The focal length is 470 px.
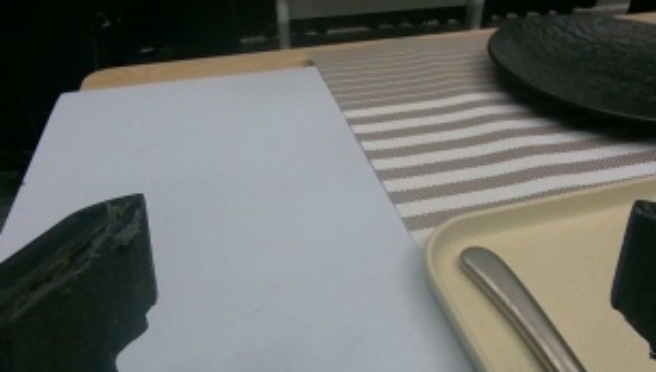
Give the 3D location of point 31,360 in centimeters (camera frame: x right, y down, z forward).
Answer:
(-3.8, 2.3, 6.1)

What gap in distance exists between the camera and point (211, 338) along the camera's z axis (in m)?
0.194

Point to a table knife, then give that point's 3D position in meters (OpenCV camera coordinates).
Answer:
[540,336], at (0.084, 0.060, 0.180)

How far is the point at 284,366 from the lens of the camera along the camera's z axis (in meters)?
0.182

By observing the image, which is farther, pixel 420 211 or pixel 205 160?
pixel 205 160

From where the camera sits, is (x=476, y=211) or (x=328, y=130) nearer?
(x=476, y=211)

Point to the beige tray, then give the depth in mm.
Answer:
(573,231), 235 mm

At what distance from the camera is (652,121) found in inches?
11.24

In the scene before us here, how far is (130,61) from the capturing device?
176.4cm

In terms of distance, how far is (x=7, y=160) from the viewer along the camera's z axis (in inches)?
49.05

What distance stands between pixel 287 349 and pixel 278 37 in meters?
1.666

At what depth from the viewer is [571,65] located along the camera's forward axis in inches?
15.20

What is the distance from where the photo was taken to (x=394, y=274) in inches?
8.61

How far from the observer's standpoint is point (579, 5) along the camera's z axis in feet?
8.041

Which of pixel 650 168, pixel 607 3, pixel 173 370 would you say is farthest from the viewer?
pixel 607 3

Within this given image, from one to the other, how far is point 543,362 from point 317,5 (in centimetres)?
169.3

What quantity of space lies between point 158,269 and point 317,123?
0.156m

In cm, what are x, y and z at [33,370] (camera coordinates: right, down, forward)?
(-3.8, 2.4, 6.1)

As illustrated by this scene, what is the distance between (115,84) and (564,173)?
385mm
